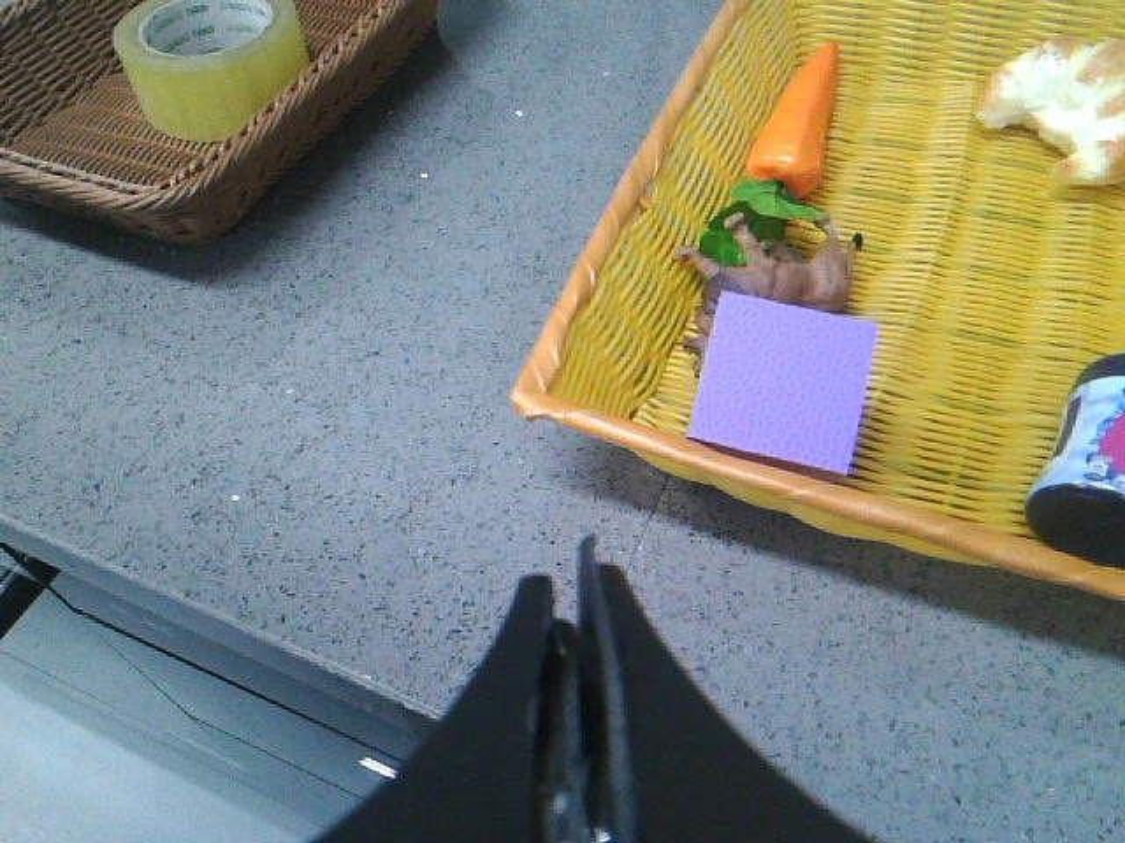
Which half, top or bottom, does the brown wicker basket at (79, 150) occupy after the frame is given a three-quarter turn clockwise? bottom
Which half of the photo would a careless crop have to discard to lose the part of the brown wicker basket at (79, 150), right or left? left
Which horizontal direction in the image must a gripper holding the yellow tape go to deliver it to the purple block at (786, 369), right or left? right
If the arm must stay on the far side of the purple block at (786, 369) from the yellow tape, which side of the purple block at (786, 369) should it be on, left or right? right
